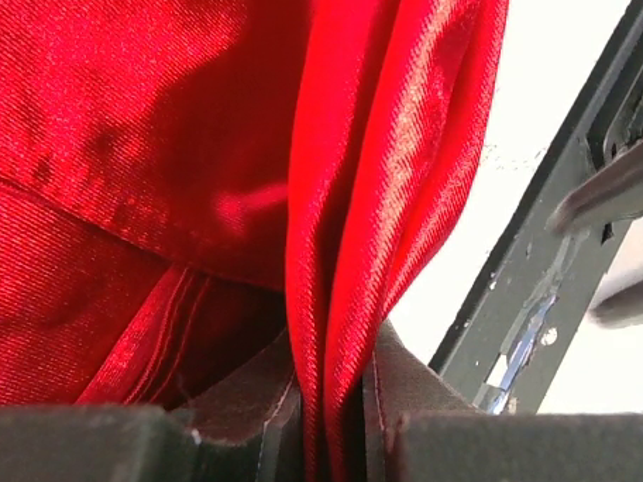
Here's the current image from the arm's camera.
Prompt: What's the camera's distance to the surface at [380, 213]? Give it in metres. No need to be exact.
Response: 0.09 metres

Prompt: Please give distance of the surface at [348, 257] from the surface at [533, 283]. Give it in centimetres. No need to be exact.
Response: 21 centimetres

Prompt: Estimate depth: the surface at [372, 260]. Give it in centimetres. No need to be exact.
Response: 9 centimetres

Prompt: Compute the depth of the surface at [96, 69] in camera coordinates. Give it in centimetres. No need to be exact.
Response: 10 centimetres

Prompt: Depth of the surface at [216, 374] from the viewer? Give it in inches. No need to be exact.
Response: 5 inches

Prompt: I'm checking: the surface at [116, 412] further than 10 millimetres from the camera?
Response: yep

